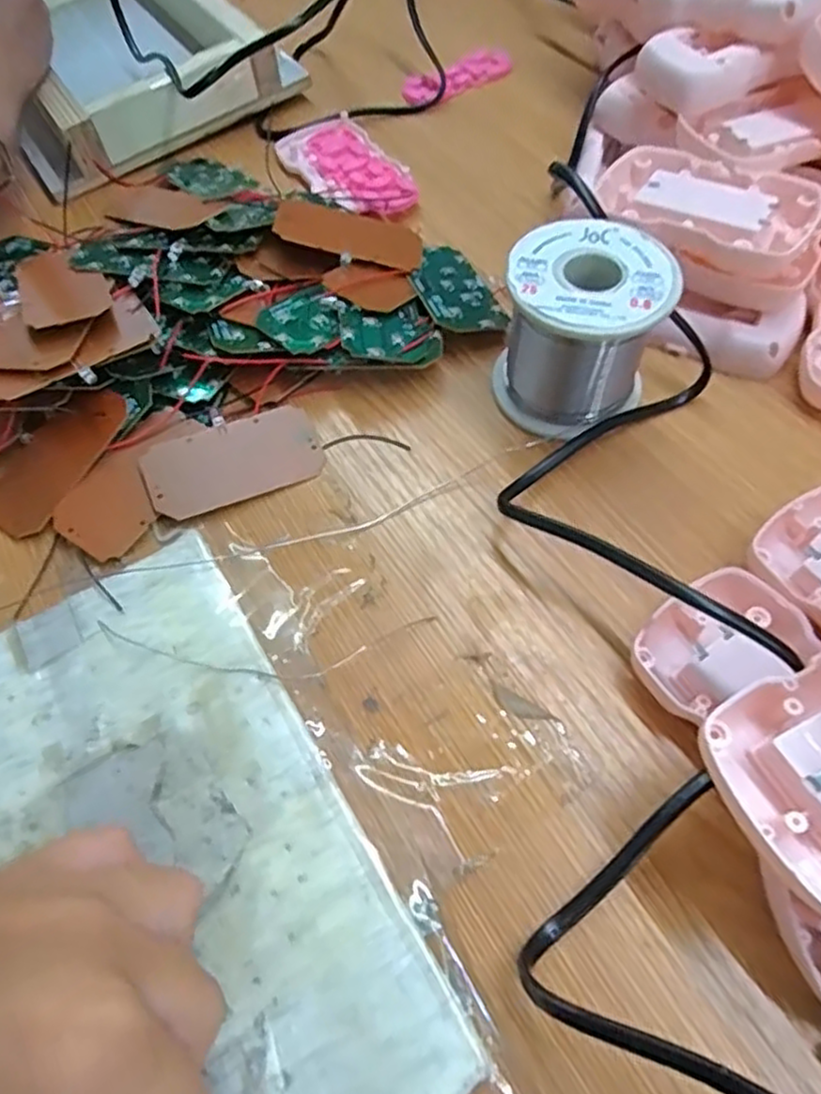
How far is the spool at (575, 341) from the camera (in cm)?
29.3
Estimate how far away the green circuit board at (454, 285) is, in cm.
34.9
